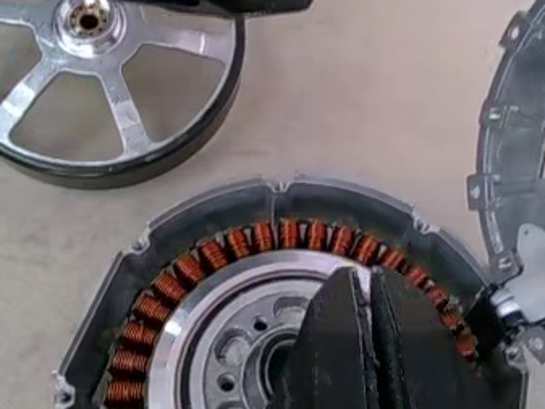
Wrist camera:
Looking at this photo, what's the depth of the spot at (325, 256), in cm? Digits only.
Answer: 14.3
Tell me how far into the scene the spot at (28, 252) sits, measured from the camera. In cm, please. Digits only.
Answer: 16.8
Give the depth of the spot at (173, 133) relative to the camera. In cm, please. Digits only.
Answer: 18.2
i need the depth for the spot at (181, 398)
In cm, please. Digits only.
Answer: 12.8
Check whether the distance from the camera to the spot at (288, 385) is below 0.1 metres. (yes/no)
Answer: yes
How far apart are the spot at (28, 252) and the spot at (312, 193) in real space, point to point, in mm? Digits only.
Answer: 76
